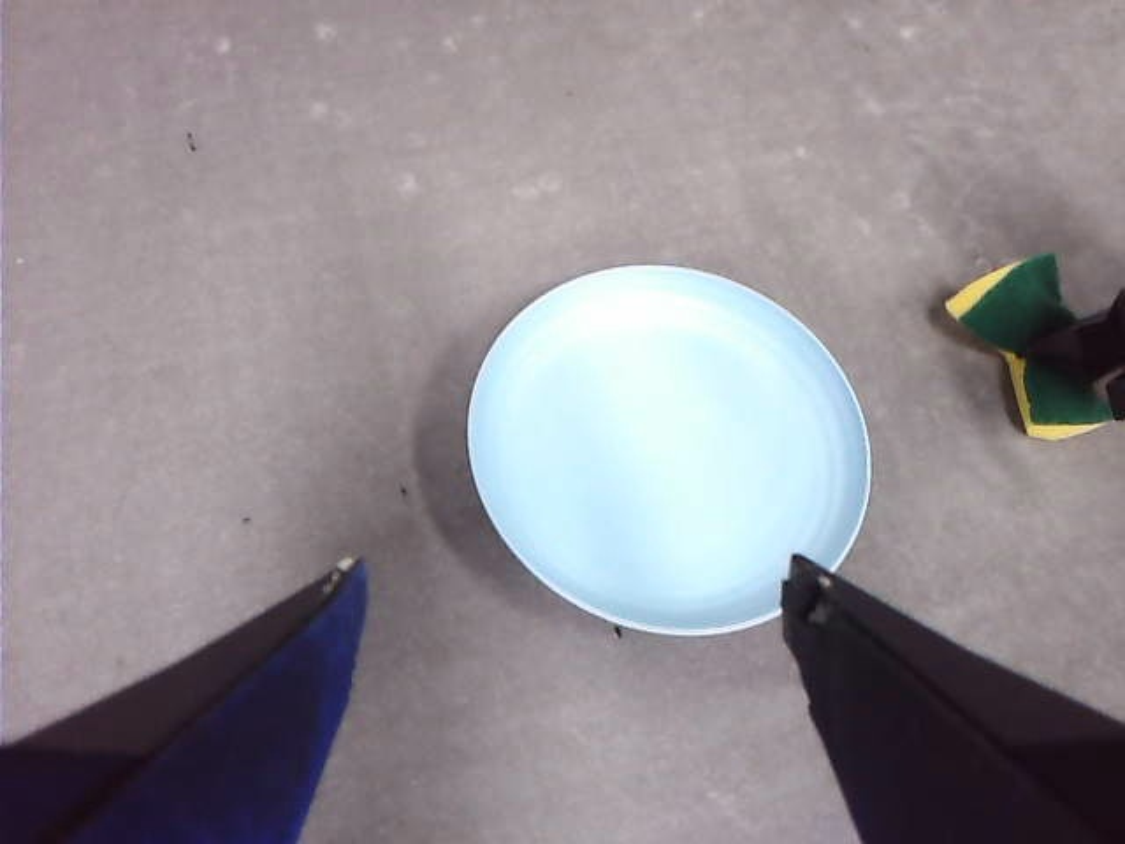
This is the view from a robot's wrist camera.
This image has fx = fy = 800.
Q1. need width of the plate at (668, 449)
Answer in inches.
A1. 8.0 in or so.

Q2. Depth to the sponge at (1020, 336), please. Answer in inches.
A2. 17.8 in or so.

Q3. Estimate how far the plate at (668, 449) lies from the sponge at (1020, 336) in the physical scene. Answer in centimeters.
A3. Approximately 21.4 cm.

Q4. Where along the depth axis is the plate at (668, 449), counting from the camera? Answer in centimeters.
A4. Roughly 41.6 cm.

